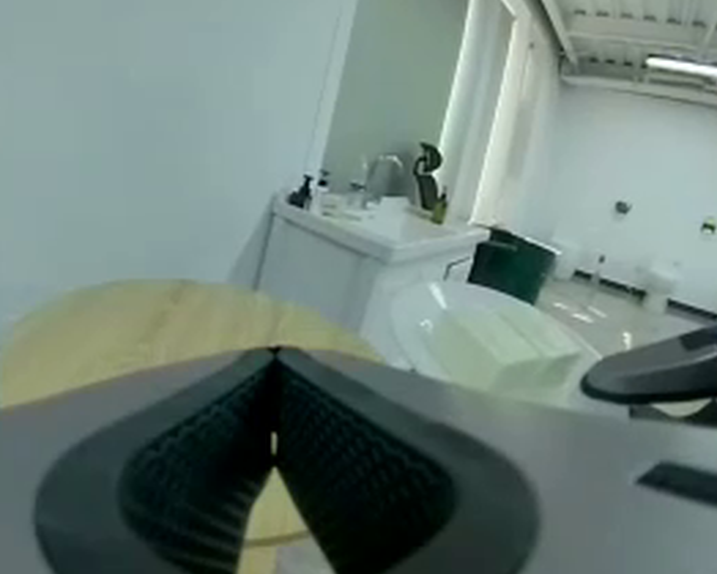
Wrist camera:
Q: What is the true 3D distance from the table located at 119,334 to point 433,159?
A: 9.0 m
B: 18.3 m
C: 2.2 m
D: 4.4 m
A: C
Q: From the camera's point of view, is the table located at 119,334 more than 0.25 m away?
A: No
B: Yes
A: B
Q: How far is point 513,247 from where the picture was taken?
A: 1.5 m
B: 2.2 m
A: B
Q: Estimate depth: point 433,159.
A: 2.4 m
B: 1.1 m
A: A
Q: Depth-wise, point 146,83 or point 12,159: which comes first?
A: point 12,159
B: point 146,83
A: A
Q: What is the distance between the camera and point 488,66?
A: 5.7 m
B: 2.7 m
C: 3.9 m
A: B
